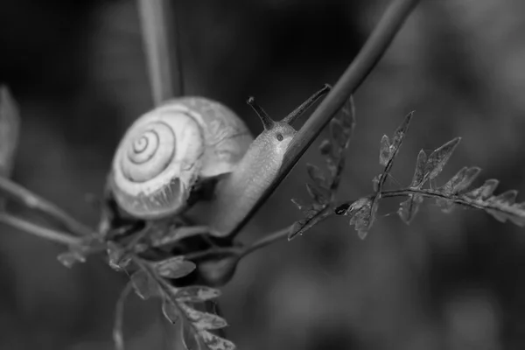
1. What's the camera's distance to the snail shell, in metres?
0.118 m.
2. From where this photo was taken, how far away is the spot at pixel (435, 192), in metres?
0.102 m.
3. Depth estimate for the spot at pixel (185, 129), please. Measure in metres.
0.117 m.
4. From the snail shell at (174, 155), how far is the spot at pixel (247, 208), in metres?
0.012 m.
